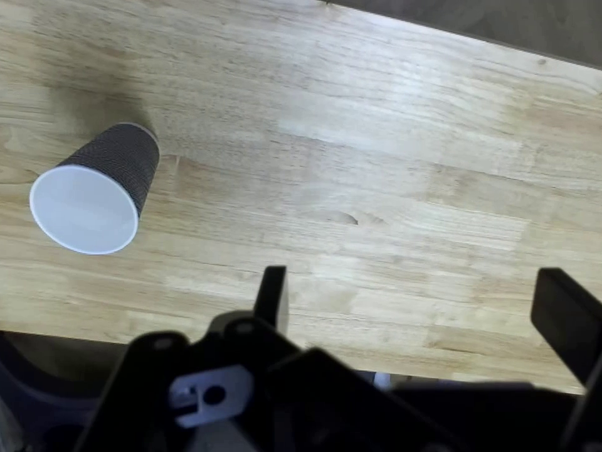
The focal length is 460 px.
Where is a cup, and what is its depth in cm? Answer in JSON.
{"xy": [89, 192], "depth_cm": 38.2}
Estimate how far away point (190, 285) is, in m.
0.627
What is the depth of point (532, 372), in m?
0.776
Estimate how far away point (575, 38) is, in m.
1.135
